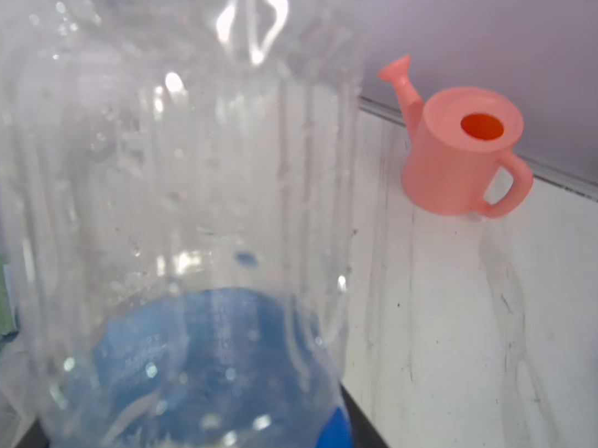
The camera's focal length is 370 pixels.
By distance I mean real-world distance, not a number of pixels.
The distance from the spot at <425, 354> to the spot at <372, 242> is 12.9 centimetres.
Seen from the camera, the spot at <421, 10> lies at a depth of 55.0 centimetres.
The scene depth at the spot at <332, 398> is 9.3 centimetres.
